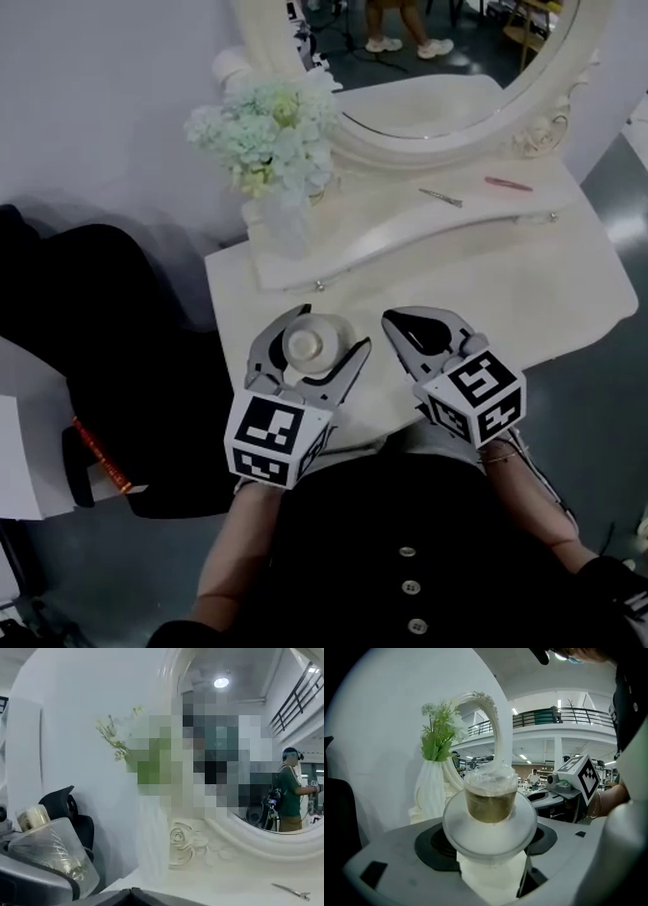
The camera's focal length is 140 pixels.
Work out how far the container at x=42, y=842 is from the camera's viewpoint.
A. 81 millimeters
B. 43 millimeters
A
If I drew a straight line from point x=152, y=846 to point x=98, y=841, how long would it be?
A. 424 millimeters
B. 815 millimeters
A
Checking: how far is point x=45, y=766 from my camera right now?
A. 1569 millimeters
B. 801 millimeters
B
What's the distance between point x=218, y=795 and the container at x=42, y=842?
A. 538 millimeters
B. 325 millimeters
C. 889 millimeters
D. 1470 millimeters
B
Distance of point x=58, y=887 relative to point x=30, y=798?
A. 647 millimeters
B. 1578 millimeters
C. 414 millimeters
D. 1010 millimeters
D
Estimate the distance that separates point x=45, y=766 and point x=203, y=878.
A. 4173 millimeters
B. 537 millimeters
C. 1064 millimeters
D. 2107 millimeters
C
